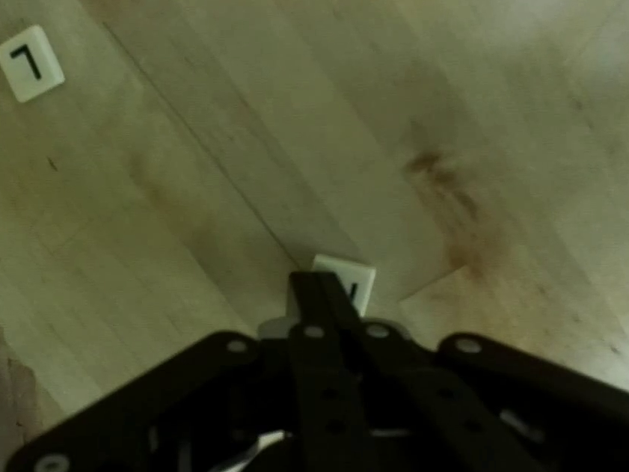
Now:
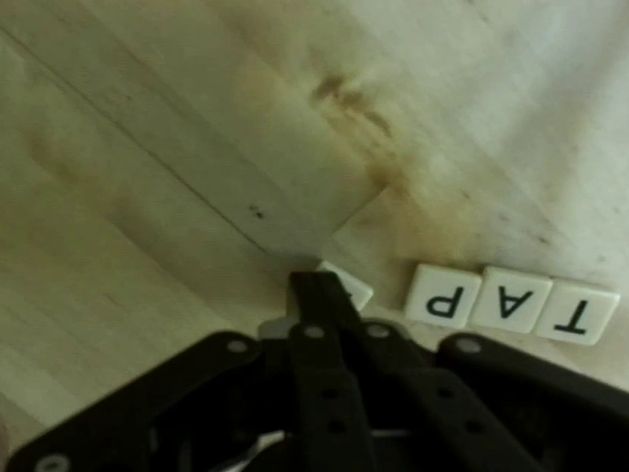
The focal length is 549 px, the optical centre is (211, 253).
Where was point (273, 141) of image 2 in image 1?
[359, 203]
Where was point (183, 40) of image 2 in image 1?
[294, 95]
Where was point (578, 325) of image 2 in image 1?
out of view
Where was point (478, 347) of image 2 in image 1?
on the gripper
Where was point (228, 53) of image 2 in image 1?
[333, 114]
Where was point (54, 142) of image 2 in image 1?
[153, 166]
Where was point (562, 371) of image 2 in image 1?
on the gripper
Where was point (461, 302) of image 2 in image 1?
hidden
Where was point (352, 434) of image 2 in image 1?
on the gripper
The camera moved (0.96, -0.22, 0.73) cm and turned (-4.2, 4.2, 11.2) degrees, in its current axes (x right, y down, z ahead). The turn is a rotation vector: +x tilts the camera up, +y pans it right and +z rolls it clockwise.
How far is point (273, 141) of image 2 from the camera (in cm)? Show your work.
Match in image 1: (359, 203)
Lens distortion: small
With the camera's turn undone = (359, 203) rotated by (4.2, -4.2, -11.2) degrees = (302, 140)
Disparity in x = 302 - 273 = 29 px
Pixels from centre = 302 - 211 = 91 px
Depth = (focal length * move right - pixels from centre * move ahead) / disparity = (549 * 0.96 - 91 * 0.73) / 29 = (527.04 - 66.43) / 29 = 460.61 / 29 = 15.9 cm
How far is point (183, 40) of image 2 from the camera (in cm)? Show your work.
Match in image 1: (294, 95)
Lens distortion: small
With the camera's turn undone = (294, 95) rotated by (4.2, -4.2, -11.2) degrees = (218, 42)
Disparity in x = 218 - 183 = 35 px
Pixels from centre = 218 - 211 = 7 px
Depth = (focal length * move right - pixels from centre * move ahead) / disparity = (549 * 0.96 - 7 * 0.73) / 35 = (527.04 - 5.11) / 35 = 521.93 / 35 = 14.9 cm
